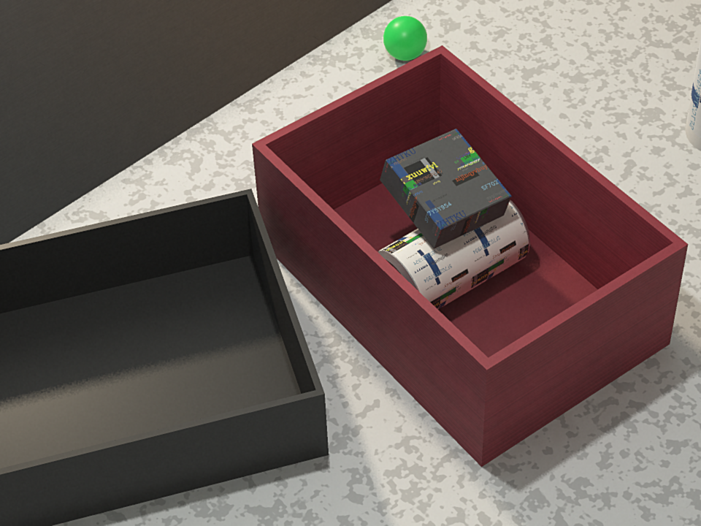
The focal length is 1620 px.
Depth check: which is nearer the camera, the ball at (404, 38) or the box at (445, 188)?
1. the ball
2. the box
2
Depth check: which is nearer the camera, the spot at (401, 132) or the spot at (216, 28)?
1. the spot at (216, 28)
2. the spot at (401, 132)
2
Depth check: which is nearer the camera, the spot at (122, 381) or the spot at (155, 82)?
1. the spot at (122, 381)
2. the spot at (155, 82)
1
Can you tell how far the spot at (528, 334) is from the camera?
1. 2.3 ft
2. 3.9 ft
2
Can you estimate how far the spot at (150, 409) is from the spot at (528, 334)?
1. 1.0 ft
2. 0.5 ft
1
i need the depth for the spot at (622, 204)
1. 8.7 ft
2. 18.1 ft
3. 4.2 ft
3
